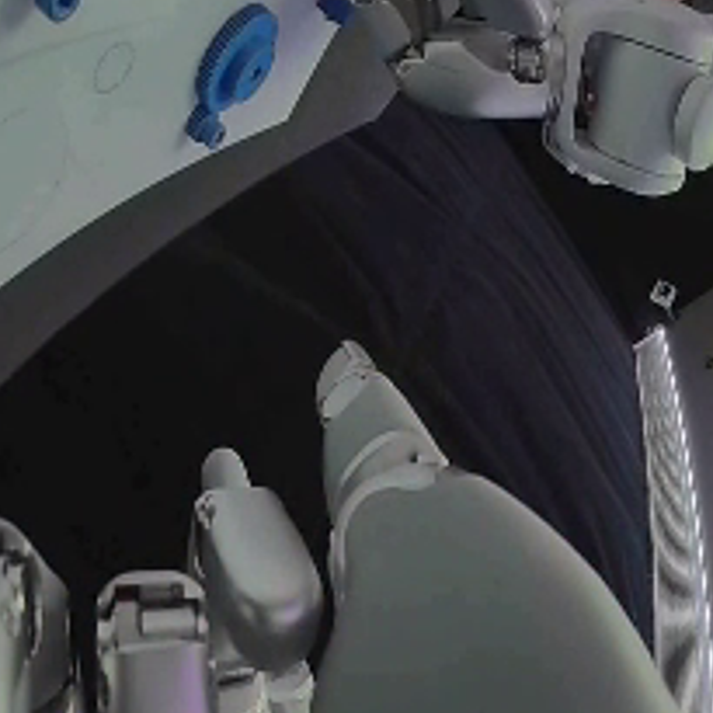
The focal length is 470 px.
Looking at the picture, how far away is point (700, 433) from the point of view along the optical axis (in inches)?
78.66

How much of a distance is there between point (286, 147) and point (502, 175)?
2.081m

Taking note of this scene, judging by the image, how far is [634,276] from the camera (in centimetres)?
285.2

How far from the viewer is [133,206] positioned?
323 mm

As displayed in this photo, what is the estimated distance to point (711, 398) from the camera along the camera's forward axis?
2075 millimetres

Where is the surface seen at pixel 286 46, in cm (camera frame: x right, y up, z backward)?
(-5.1, 19.4, -34.8)

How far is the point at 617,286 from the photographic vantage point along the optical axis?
2915mm

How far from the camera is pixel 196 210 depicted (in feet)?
1.394

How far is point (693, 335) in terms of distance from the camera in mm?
2518

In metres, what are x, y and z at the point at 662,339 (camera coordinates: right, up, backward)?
(1.989, 0.211, -2.777)

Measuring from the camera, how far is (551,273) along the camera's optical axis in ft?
7.199

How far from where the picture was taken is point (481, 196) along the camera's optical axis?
197.3 centimetres

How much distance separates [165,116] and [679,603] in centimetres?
203.0

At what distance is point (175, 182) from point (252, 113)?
0.076 metres

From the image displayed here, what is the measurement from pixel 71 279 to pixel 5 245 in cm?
10.1

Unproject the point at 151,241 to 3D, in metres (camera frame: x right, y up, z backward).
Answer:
(-0.167, 0.084, -0.378)

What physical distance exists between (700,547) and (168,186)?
83.66 inches

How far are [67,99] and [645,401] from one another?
2.934 m
